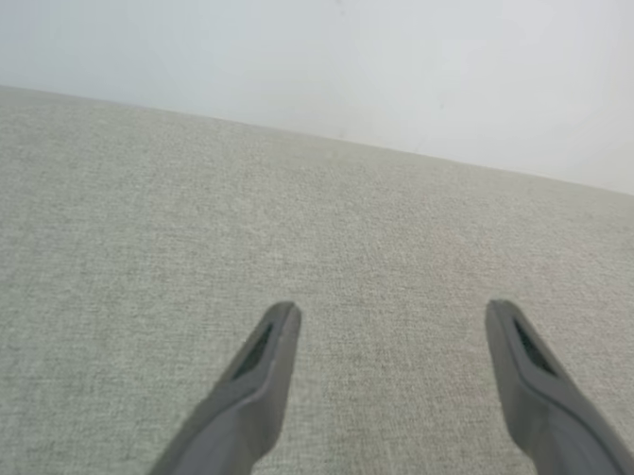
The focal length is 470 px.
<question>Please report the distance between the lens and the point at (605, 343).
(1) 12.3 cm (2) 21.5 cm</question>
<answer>2</answer>
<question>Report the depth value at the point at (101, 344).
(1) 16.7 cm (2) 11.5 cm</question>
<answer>1</answer>
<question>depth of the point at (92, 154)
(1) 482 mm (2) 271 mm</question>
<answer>2</answer>
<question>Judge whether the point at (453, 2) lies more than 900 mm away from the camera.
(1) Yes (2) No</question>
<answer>2</answer>
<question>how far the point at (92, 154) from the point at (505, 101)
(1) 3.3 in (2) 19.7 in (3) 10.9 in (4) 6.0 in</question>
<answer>2</answer>
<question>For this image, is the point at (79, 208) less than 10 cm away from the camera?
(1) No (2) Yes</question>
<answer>1</answer>
